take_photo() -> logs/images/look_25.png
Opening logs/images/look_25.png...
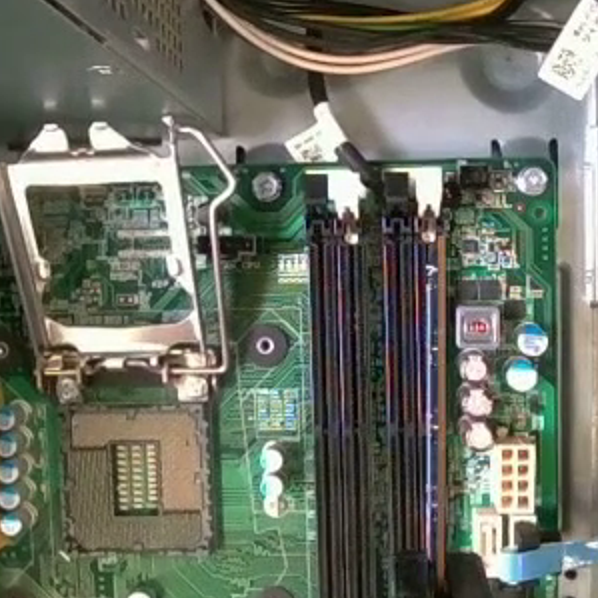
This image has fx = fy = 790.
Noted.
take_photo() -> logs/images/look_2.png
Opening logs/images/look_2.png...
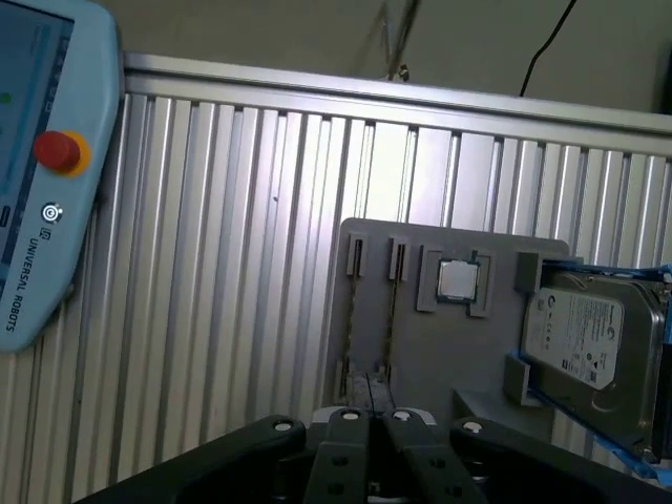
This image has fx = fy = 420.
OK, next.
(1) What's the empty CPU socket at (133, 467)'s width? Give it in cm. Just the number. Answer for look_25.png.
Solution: 4.0
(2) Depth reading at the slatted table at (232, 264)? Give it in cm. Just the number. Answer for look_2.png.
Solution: 37.5
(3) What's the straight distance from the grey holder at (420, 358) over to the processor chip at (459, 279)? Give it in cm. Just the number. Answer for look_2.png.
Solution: 7.9
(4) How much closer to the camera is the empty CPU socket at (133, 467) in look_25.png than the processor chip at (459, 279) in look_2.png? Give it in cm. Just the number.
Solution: 13.6
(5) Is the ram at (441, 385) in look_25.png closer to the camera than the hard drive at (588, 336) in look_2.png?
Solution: yep
